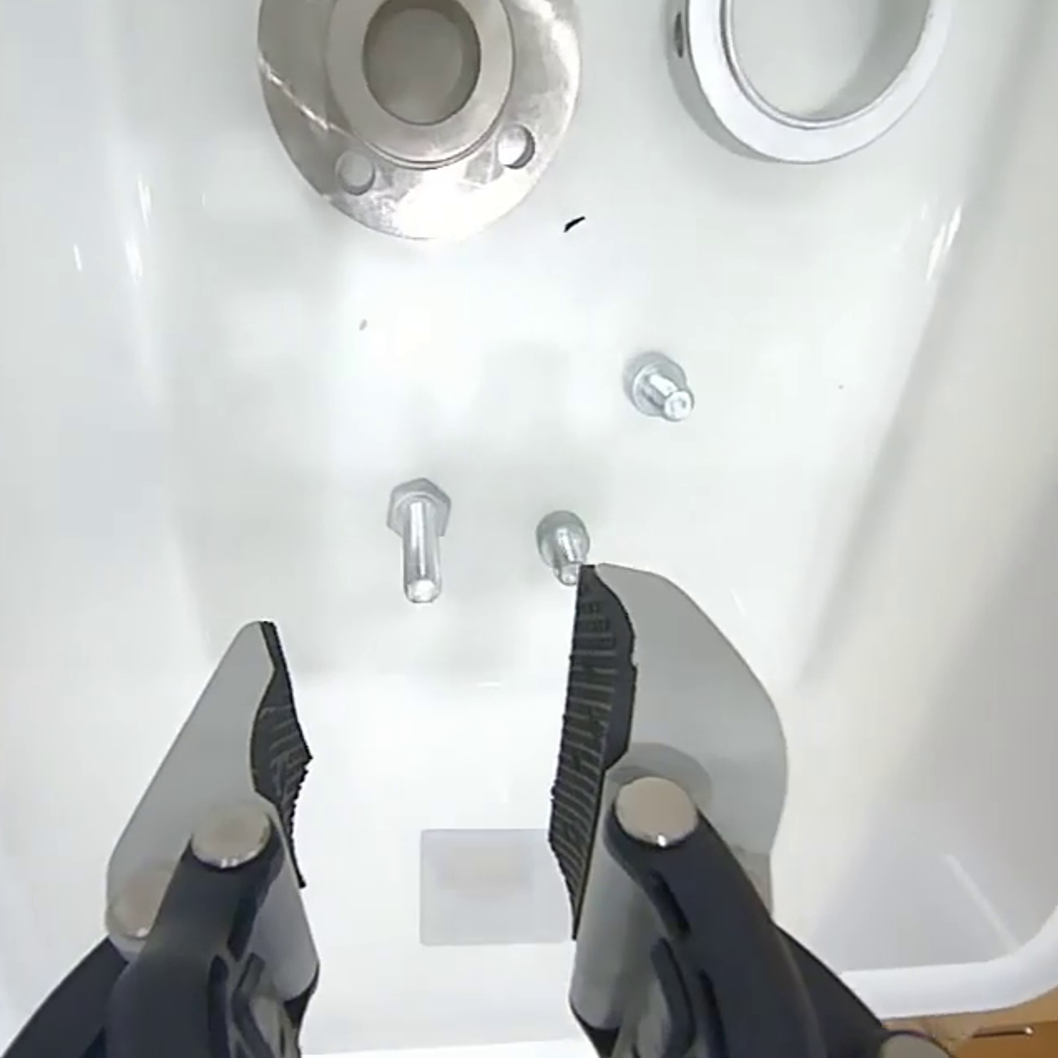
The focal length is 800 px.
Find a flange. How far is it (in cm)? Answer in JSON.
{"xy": [421, 50], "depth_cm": 12.5}
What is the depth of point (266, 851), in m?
0.09
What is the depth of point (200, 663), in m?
0.21
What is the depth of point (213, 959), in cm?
7.4
